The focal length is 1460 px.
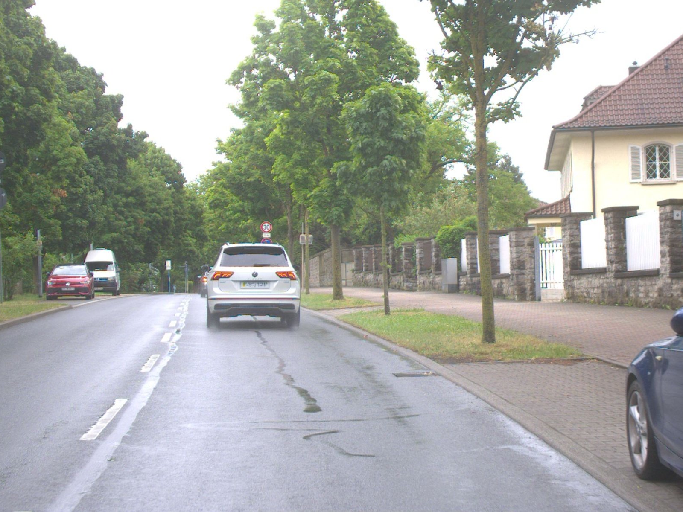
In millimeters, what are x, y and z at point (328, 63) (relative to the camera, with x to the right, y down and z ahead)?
(-345, -5106, 39034)

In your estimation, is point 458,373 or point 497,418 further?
point 458,373

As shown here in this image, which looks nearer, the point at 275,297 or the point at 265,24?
the point at 275,297

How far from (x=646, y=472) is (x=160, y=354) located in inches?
474

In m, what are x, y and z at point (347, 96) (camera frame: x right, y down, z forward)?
(0.15, -4.15, 38.17)

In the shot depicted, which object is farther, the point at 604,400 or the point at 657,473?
the point at 604,400

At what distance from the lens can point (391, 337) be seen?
24.0 meters

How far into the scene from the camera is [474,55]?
2019 centimetres

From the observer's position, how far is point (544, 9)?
19293 mm

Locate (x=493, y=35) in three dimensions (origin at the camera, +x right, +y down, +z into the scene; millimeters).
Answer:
(2097, -3019, 20116)

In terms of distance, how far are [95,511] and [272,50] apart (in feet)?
106

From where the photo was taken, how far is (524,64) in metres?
20.0

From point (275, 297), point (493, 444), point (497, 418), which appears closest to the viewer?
point (493, 444)

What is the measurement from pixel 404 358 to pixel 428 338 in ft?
9.83

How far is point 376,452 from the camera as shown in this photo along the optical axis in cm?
1093

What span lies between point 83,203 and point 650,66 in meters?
28.4

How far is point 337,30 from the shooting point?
39.6 meters

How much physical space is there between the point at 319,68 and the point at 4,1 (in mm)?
11816

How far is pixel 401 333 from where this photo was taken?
24.4 meters

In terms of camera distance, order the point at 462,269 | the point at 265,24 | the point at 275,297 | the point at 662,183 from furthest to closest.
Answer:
the point at 662,183 > the point at 462,269 > the point at 265,24 > the point at 275,297

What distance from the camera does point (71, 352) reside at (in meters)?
20.7

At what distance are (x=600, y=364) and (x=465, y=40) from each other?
210 inches

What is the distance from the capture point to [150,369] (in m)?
17.5
